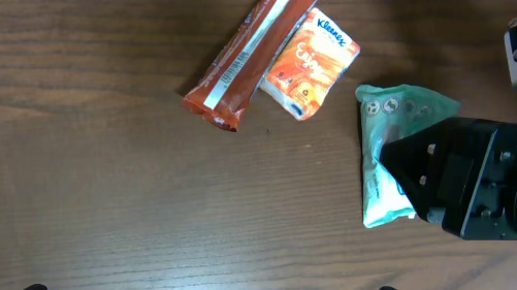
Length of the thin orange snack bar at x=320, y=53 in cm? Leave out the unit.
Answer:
7.3
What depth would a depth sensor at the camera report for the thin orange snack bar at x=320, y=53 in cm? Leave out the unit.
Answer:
26.3
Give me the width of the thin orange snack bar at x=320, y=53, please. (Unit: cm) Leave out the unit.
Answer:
4.8
